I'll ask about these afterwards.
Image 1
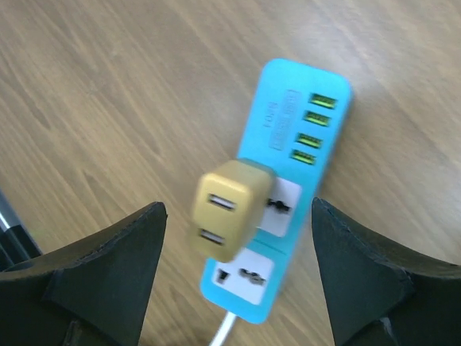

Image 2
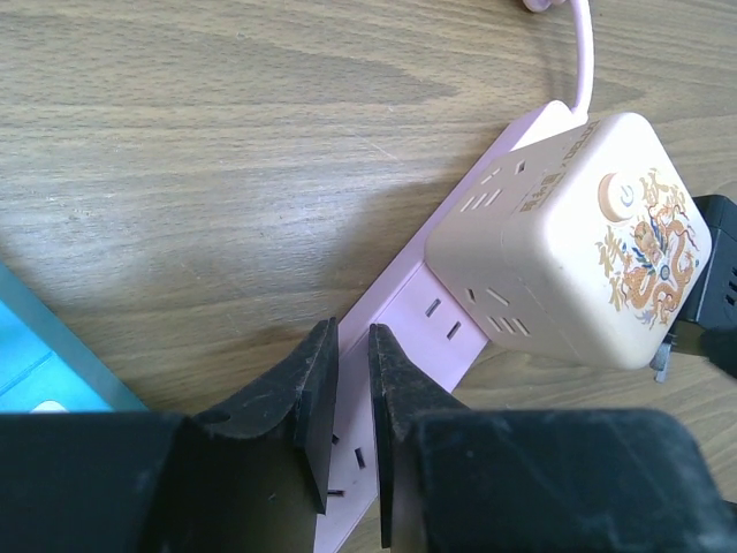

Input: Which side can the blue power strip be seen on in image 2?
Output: Left
